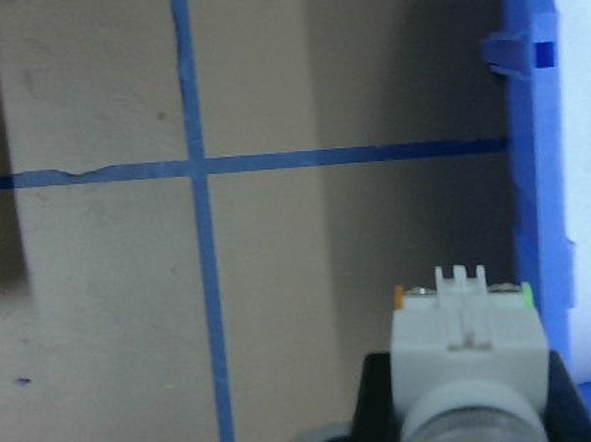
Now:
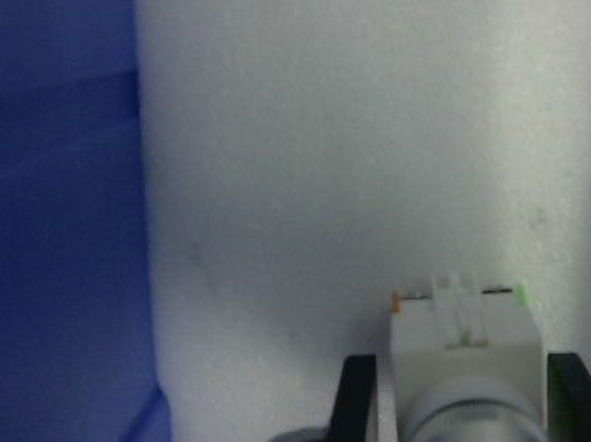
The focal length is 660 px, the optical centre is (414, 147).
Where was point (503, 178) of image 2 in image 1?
out of view
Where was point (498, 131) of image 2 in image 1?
out of view
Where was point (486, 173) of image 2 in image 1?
out of view
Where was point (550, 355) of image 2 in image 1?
on the gripper
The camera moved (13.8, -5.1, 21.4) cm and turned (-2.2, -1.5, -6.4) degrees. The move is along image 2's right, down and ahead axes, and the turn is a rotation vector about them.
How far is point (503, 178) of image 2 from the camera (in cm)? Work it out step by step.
In image 1: out of view, so can't triangulate
Depth by eye ≈ 17.1 cm
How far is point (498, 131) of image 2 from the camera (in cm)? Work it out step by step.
In image 1: out of view, so can't triangulate
Depth by eye ≈ 16.9 cm
